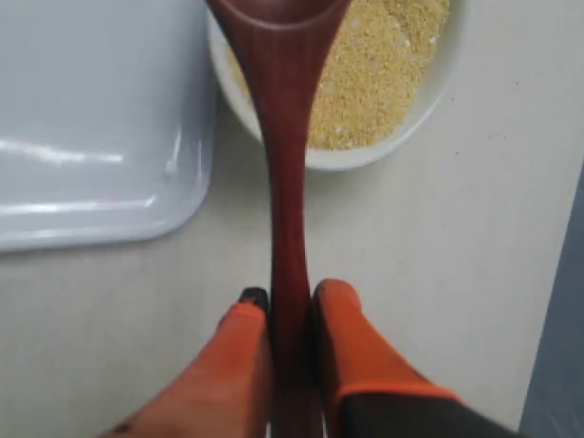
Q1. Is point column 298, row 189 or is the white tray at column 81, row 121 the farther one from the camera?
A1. the white tray at column 81, row 121

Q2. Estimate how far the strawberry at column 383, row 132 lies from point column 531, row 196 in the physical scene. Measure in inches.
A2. strawberry not visible

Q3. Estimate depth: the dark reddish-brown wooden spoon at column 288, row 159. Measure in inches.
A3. 3.8 in

